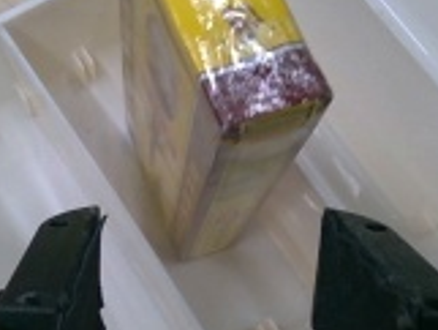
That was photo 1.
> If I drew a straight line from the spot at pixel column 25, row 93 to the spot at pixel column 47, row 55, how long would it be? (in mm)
17 mm
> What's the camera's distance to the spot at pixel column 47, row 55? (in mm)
220 mm
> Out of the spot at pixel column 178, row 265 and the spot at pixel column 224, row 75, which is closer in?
the spot at pixel column 224, row 75
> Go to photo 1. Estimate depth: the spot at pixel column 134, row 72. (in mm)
173 mm
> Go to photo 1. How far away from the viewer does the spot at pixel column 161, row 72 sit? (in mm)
137 mm
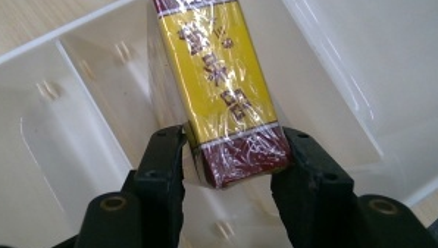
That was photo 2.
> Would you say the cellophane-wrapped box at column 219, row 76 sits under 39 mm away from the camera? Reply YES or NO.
NO
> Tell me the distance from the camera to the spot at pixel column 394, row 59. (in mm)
199 mm
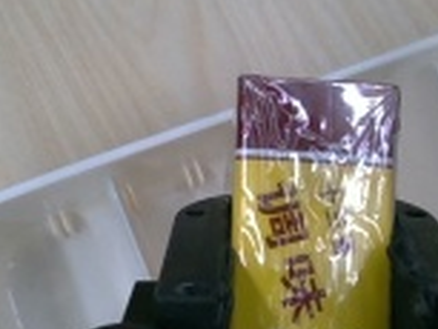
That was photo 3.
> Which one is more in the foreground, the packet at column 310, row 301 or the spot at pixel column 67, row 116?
the packet at column 310, row 301
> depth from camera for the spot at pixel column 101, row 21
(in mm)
251 mm
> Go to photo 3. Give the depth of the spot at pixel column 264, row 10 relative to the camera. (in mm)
257 mm
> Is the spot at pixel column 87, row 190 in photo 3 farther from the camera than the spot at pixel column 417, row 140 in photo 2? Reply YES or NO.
YES
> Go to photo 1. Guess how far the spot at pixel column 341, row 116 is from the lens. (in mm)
246 mm
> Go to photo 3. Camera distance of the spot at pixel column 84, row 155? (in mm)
240 mm
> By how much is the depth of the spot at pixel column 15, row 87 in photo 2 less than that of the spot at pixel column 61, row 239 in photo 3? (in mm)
63 mm
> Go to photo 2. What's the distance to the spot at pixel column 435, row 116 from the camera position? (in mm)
186 mm
